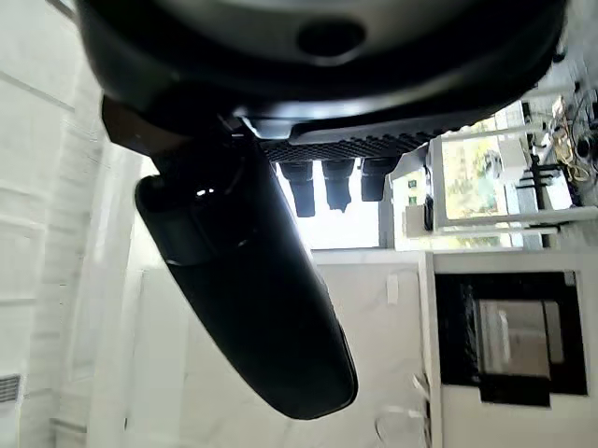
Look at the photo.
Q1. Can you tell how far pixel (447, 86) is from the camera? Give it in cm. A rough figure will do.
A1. about 5 cm

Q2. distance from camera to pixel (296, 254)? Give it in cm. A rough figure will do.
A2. about 7 cm

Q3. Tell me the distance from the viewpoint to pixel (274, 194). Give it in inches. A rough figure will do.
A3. about 3 in

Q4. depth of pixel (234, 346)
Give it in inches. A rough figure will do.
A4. about 3 in

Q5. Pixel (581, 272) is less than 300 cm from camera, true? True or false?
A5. true

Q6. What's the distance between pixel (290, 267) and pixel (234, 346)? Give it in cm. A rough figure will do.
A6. about 3 cm

